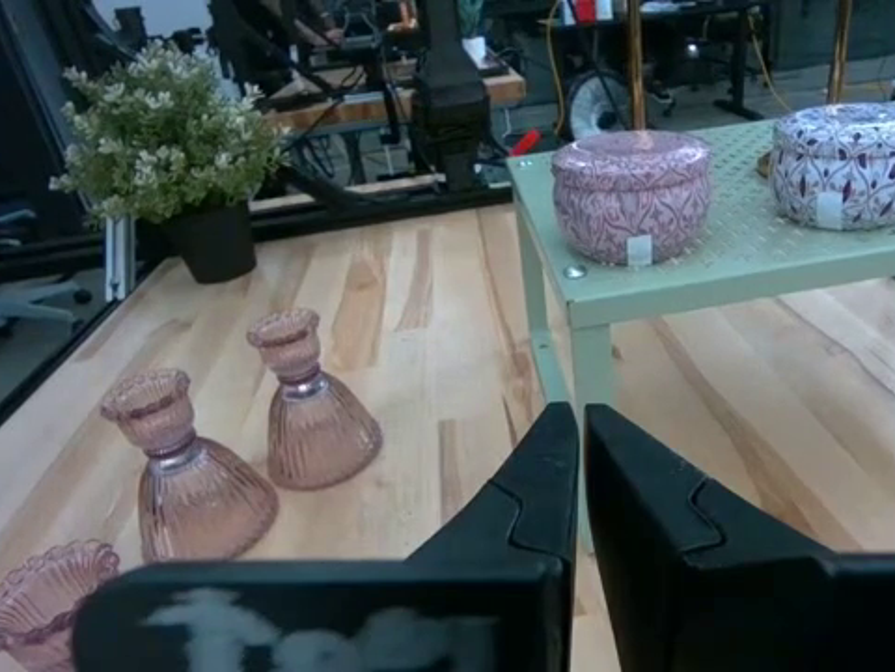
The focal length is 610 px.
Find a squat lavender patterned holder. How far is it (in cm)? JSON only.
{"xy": [633, 176], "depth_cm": 21.5}
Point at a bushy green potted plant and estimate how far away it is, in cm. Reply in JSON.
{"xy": [172, 157], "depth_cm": 51.4}
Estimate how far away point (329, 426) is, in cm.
34.5
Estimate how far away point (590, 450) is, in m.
0.09
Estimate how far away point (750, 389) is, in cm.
37.9
